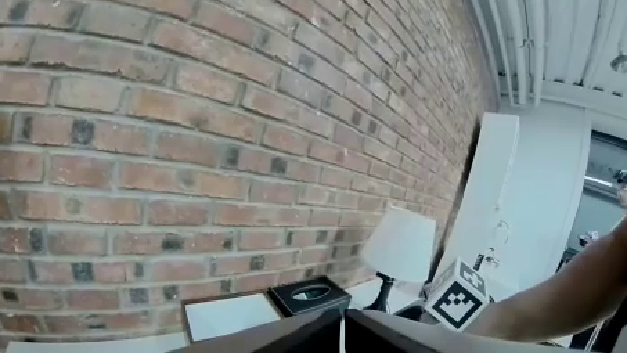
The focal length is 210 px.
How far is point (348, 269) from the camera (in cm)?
75.9
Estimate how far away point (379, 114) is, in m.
0.63
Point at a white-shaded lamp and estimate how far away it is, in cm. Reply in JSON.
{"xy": [399, 248], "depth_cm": 54.9}
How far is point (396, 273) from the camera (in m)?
0.53
